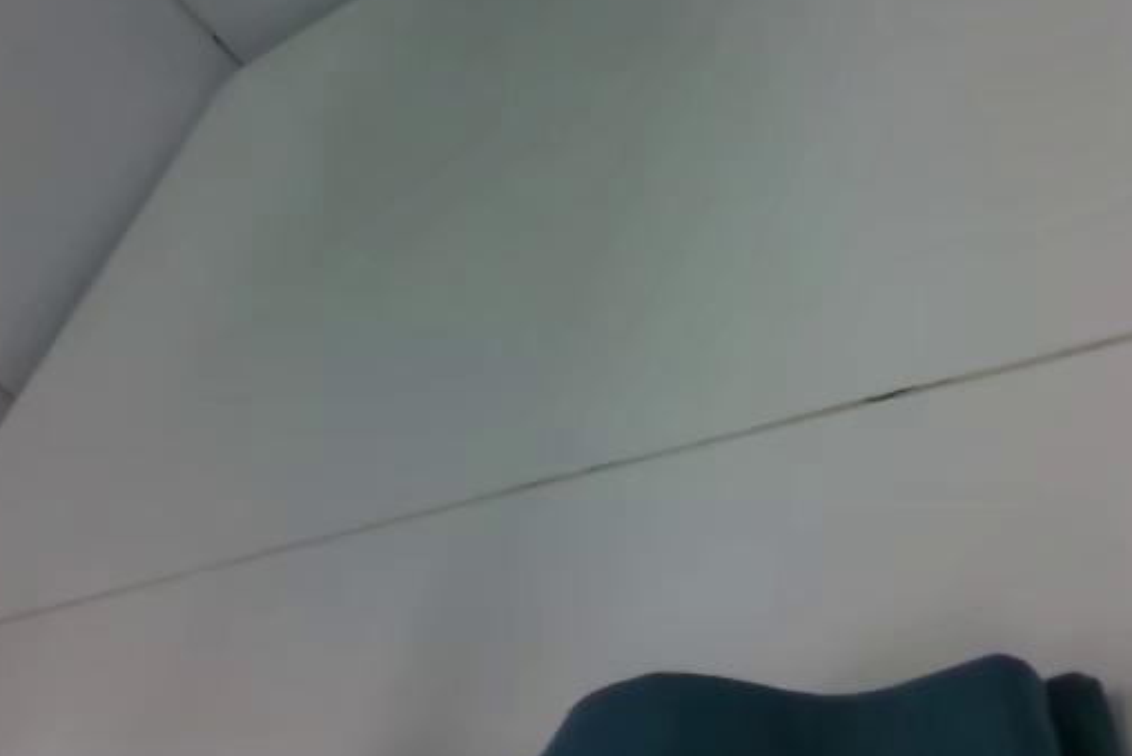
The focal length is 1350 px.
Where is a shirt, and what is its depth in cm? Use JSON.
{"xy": [823, 730], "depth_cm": 29.0}
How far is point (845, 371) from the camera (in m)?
0.427
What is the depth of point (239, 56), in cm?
119.7
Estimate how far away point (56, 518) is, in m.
0.773
